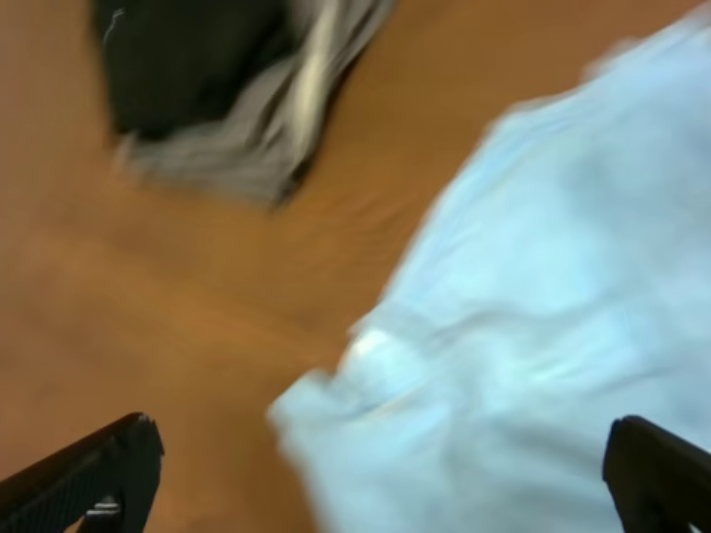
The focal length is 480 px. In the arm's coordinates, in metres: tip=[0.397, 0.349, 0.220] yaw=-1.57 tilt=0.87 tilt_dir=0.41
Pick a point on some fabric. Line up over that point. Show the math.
Fabric: at (625, 282)
Spot straight below the gripper: (543, 440)
Error right in the image ≈ 0.058 m
Error up in the image ≈ 0.092 m
Image right, in the arm's axes = (cos(yaw), sin(yaw)) = (cos(-1.57), sin(-1.57)) = (0.001, -1.000)
Image up, in the arm's axes = (-sin(yaw), cos(yaw)) = (1.000, 0.001)
Move = error right × image right + error up × image up = 0.058 × (0.001, -1.000) + 0.092 × (1.000, 0.001) = (0.092, -0.058) m
Goal = tip + move = (0.397, 0.349) + (0.092, -0.058) = (0.489, 0.291) m
Length of the move = √(0.092² + (-0.058)²) = 0.109 m
Lined up before moving (within 0.02 m)? 0.109 ≥ 0.02, so no
